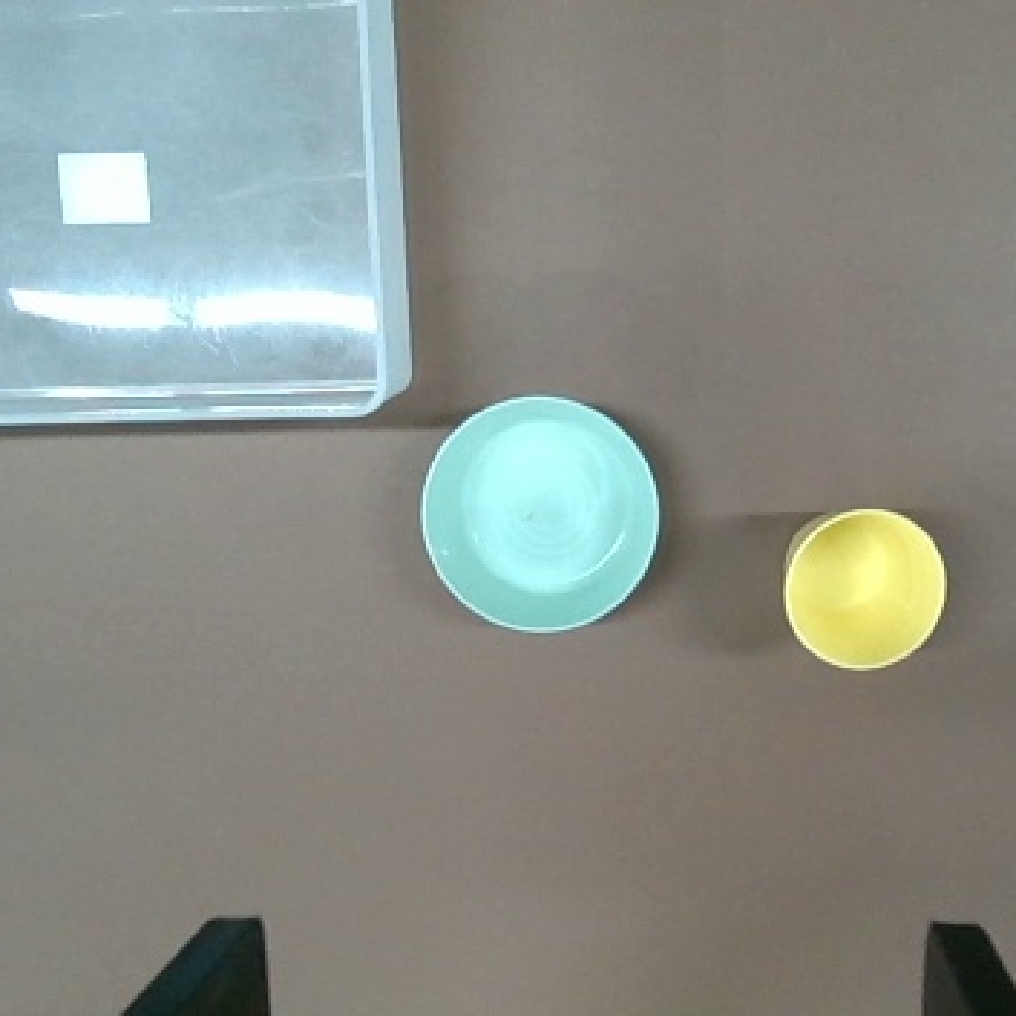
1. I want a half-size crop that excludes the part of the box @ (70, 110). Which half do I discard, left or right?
left
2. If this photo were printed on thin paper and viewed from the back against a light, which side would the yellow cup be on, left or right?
left
